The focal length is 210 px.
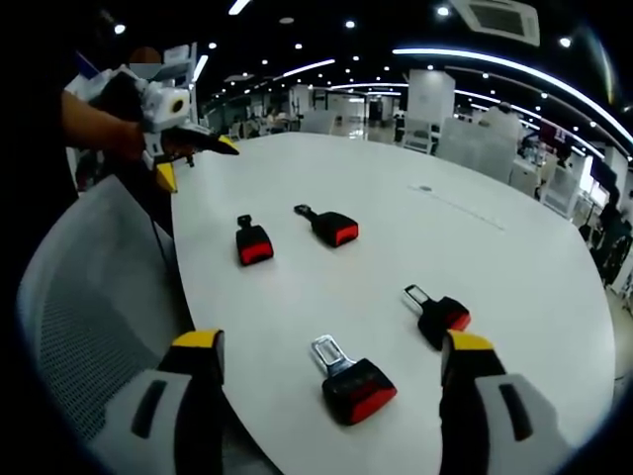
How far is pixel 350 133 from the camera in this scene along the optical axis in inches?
209.72

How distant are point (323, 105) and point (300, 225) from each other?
256.82 inches

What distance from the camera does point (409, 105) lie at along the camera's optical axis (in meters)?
4.032

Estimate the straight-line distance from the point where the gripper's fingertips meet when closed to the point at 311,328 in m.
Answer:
0.086

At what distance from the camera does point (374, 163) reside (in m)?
0.750

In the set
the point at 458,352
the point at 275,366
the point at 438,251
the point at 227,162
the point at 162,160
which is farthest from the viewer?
the point at 227,162

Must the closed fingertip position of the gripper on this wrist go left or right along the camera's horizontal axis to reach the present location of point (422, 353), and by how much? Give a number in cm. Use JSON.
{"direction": "right", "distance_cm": 9.6}

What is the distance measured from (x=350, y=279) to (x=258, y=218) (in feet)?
0.767

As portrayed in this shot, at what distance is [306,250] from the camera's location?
31.3cm

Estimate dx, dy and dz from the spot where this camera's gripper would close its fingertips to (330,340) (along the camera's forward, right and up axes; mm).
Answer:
(65, 3, -36)

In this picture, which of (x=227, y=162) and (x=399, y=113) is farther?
(x=399, y=113)

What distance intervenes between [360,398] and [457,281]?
0.713 ft

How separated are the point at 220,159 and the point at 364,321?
109.5 centimetres

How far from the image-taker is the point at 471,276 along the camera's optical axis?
257 mm

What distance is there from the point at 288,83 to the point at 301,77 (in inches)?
17.93

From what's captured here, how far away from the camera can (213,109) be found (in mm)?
4813

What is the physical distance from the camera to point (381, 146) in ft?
3.575

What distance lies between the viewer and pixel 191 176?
0.724 meters

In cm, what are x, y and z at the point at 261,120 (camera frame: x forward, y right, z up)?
(493.5, -172.7, 340.4)

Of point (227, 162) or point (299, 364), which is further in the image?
point (227, 162)

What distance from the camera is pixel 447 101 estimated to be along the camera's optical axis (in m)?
3.494

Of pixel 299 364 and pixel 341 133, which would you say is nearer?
pixel 299 364

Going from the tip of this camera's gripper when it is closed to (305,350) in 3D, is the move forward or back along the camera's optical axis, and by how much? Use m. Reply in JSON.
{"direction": "forward", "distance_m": 0.057}

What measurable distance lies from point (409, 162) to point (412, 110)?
4.702 meters

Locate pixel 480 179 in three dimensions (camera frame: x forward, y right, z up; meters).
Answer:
(0.709, 0.700, 0.279)

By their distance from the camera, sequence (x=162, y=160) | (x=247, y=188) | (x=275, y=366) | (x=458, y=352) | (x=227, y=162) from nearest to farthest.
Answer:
(x=458, y=352), (x=275, y=366), (x=162, y=160), (x=247, y=188), (x=227, y=162)

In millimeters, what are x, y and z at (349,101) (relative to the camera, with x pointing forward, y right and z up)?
(5227, 787, 4239)
